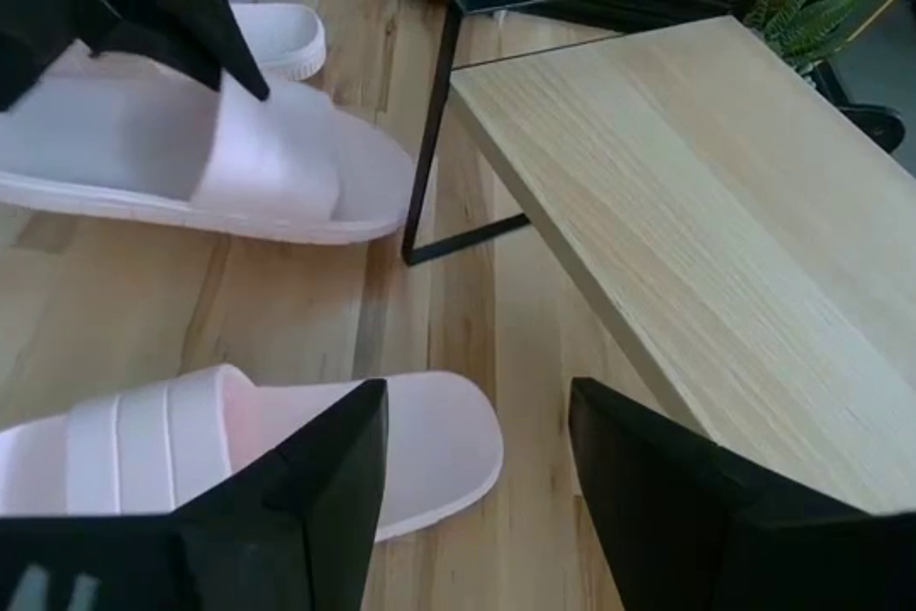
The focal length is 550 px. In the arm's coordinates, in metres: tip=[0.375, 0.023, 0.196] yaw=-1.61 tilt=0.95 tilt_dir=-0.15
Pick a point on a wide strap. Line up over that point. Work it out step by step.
Wide strap: at (272, 179)
Going straight down, the gripper lands at: (392, 562)
Error right in the picture ~ -0.080 m
Error up in the picture ~ 0.175 m
Picture right, in the arm's axes = (cos(yaw), sin(yaw)) = (cos(-1.61), sin(-1.61)) = (-0.039, -0.999)
Picture up, in the arm's axes = (-sin(yaw), cos(yaw)) = (0.999, -0.039)
Move = error right * picture right + error up * picture up = -0.080 * (-0.039, -0.999) + 0.175 * (0.999, -0.039) = (0.178, 0.073) m
Goal = tip + move = (0.375, 0.023) + (0.178, 0.073) = (0.553, 0.096) m
Length of the move = sqrt(0.178**2 + 0.073**2) = 0.192 m
Lined up to begin with (within 0.02 m)? 0.192 >= 0.02, so no
